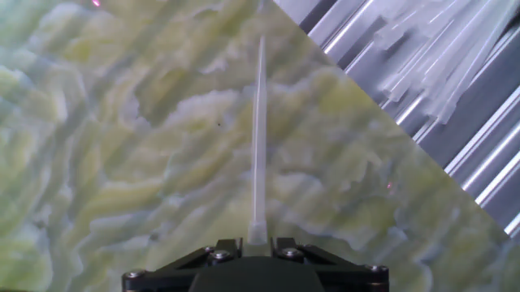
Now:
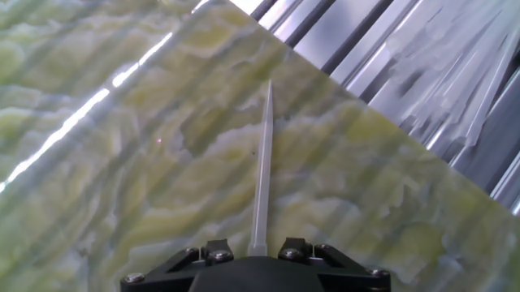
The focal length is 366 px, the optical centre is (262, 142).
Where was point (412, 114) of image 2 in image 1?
[389, 89]
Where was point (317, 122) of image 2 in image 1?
[289, 92]
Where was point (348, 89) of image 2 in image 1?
[326, 52]
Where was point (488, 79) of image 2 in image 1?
[475, 50]
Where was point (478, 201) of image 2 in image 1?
[434, 177]
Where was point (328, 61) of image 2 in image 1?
[308, 15]
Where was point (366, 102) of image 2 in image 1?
[343, 70]
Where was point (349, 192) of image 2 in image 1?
[314, 167]
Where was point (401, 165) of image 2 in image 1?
[369, 141]
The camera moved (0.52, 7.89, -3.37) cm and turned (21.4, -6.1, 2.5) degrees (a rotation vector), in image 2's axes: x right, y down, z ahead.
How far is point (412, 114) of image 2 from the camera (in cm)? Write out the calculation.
Match in image 1: (389, 89)
Lens distortion: small
With the camera's turn undone = (389, 89) rotated by (-21.4, 6.1, -2.5) degrees = (437, 222)
Disparity in y = 222 - 114 = 108 px
Pixels from centre = 222 - 142 = 80 px
Depth = (focal length · move down - pixels from centre · move ahead) / disparity = (366 · 7.89 - 80 · (-3.37)) / 108 = (2887.74 - (-269.6)) / 108 = 3157.34 / 108 = 29.2 cm
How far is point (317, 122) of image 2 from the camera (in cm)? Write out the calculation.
Match in image 1: (289, 92)
Lens distortion: small
With the camera's turn undone = (289, 92) rotated by (-21.4, 6.1, -2.5) degrees = (331, 229)
Disparity in y = 229 - 122 = 107 px
Pixels from centre = 229 - 142 = 87 px
Depth = (focal length · move down - pixels from centre · move ahead) / disparity = (366 · 7.89 - 87 · (-3.37)) / 107 = (2887.74 - (-293.19)) / 107 = 3180.93 / 107 = 29.7 cm
